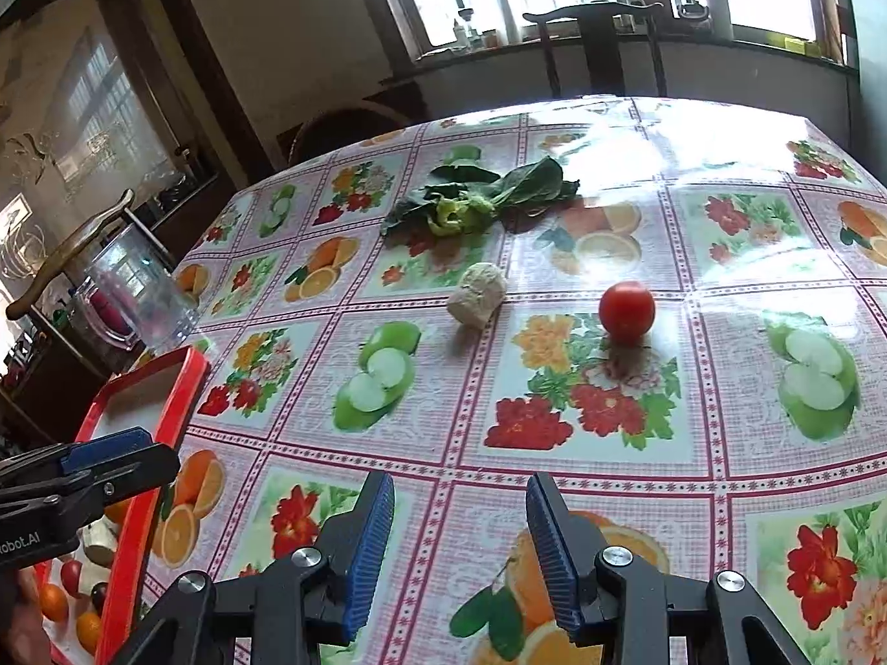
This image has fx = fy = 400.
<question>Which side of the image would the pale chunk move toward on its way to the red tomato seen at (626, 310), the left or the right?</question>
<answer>Right.</answer>
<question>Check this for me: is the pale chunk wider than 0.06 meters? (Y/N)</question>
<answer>N.</answer>
